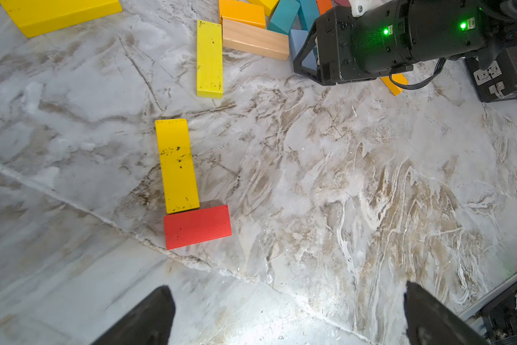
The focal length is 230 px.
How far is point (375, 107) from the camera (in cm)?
37.5
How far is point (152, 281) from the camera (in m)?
0.214
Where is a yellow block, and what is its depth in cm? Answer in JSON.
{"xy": [44, 11], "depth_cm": 22.4}
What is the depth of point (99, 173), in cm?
21.9
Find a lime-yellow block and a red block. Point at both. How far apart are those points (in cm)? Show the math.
Lime-yellow block: pixel (210, 34), depth ≈ 28.2 cm
Red block: pixel (192, 227), depth ≈ 22.3 cm
Difference in the image plane ≈ 20.5 cm
Depth difference = 28.2 - 22.3 = 5.9 cm
Distance = √(difference in the image plane² + depth difference²) = √(20.5² + 5.9²) = 21.3 cm
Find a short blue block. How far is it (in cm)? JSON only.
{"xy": [282, 21], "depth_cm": 32.8}
